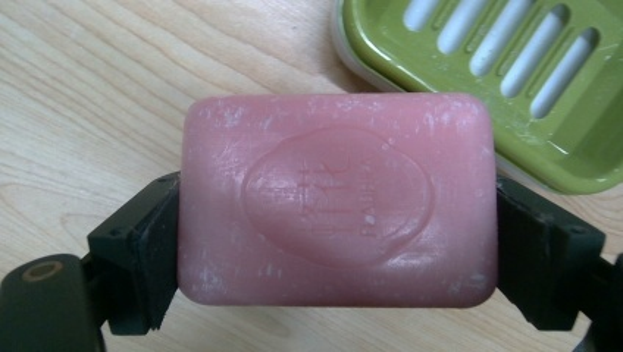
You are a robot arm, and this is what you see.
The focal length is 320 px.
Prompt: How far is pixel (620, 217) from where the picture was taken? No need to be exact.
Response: 6 inches.

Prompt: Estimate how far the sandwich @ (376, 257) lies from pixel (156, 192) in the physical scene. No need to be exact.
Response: This photo doesn't show any sandwich.

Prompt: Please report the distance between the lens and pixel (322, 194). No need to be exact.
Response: 3 inches.

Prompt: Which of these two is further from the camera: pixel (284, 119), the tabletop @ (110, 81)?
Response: The tabletop @ (110, 81).

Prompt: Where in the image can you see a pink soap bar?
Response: (334, 198)

